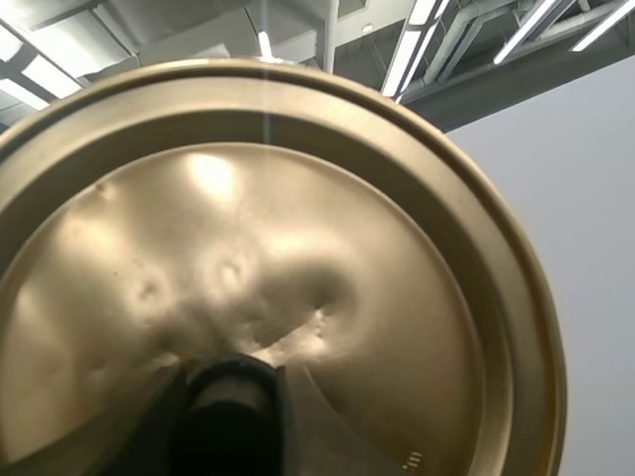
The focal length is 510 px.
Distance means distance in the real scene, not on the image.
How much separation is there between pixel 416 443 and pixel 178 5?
9.707 ft

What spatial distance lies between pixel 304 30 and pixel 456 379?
11.241 ft

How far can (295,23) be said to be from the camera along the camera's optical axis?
317.1 centimetres

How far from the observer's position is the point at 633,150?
579mm

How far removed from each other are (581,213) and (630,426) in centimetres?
21.8

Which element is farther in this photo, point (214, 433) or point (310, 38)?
point (310, 38)

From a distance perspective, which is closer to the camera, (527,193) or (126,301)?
(126,301)

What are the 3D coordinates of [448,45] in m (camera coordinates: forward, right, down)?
(3.939, 0.979, -1.443)

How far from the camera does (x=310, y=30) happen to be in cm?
331.1

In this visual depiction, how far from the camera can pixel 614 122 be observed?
0.589 metres

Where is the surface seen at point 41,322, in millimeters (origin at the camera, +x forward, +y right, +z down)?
(134, -76, 23)

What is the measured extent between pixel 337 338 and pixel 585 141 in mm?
546

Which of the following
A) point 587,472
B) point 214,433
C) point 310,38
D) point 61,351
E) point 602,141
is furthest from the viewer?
point 310,38

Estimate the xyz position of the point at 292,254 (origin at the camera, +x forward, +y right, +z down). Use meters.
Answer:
(0.142, -0.007, 0.005)

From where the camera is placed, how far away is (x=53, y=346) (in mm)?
134

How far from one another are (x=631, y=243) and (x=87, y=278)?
1.871 ft

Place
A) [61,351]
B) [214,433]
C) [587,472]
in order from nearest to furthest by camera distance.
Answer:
[214,433], [61,351], [587,472]

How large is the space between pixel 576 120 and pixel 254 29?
9.137 feet

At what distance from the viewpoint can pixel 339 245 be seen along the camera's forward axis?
0.145m

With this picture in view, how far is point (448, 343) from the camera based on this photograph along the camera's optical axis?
0.146 metres

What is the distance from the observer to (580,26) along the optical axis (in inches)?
157.18

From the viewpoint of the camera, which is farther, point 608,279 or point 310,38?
point 310,38

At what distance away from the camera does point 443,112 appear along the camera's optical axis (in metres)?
4.256
